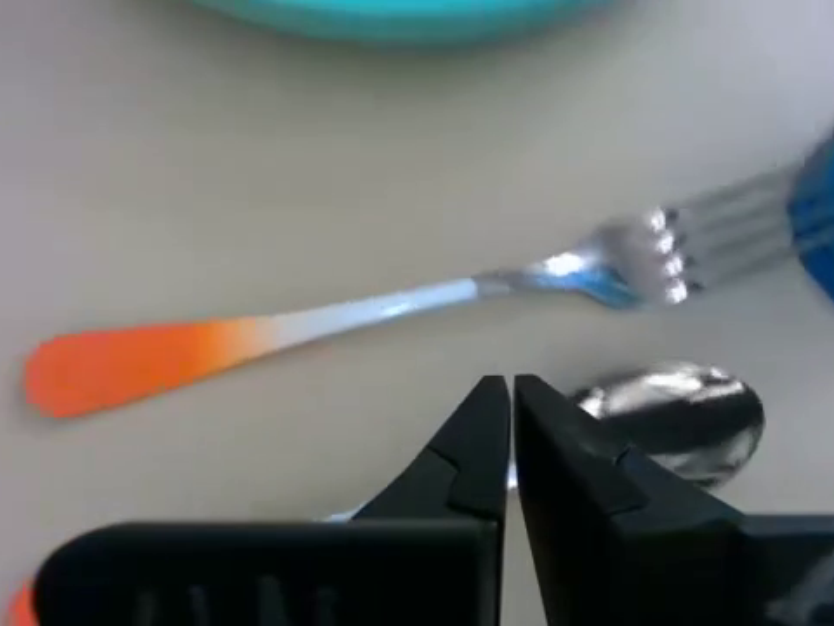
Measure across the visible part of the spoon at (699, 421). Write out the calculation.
Real span ≈ 3.6 cm
Edge pixels: (626, 374), (750, 454)
Span in pixels = sqrt((750 - 626)^2 + (454 - 374)^2) = 148 px
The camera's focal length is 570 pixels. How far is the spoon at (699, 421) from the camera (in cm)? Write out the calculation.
Depth = focal length * real span / span in pixels = 570 * 3.6 / 148 = 13.9 cm
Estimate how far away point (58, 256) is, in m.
0.15
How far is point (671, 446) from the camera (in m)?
0.14
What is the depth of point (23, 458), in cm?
13.4
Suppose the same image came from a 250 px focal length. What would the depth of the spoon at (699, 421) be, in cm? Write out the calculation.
Depth = focal length * real span / span in pixels = 250 * 3.6 / 148 = 6.1 cm
